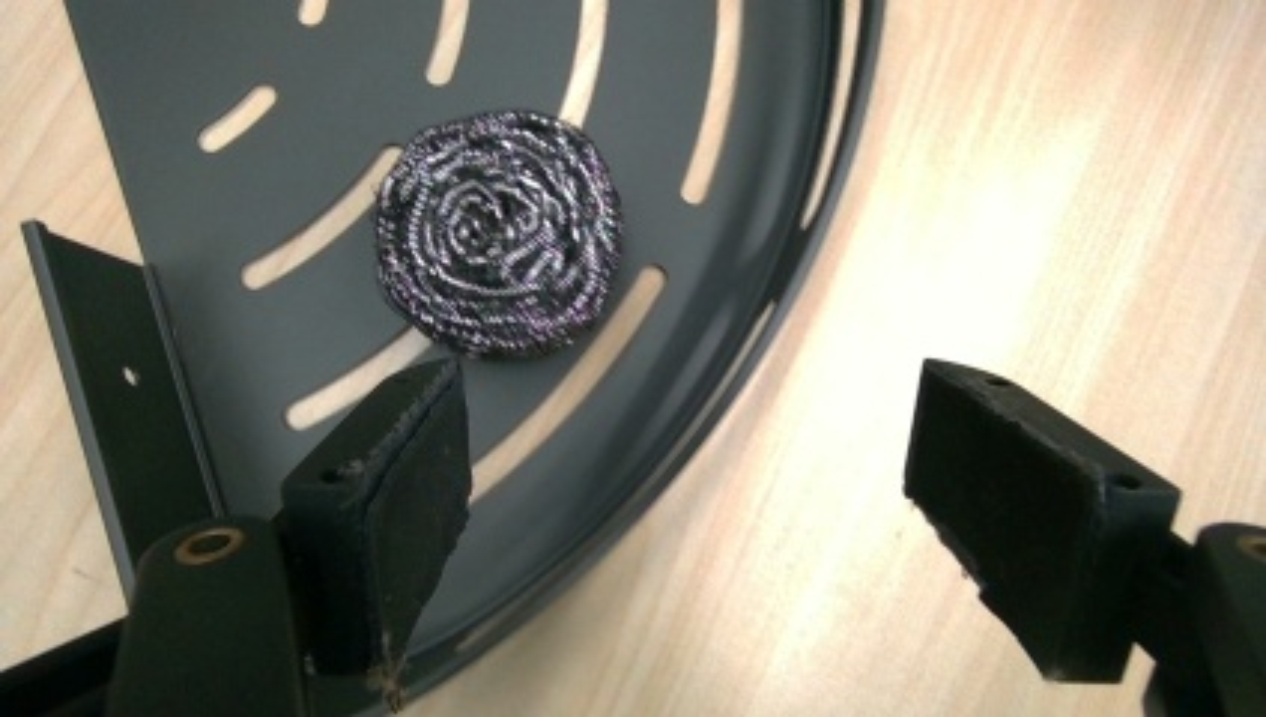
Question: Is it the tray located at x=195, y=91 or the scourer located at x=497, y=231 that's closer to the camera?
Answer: the scourer

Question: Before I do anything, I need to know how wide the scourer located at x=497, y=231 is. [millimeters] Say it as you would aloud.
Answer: fifty-four millimetres

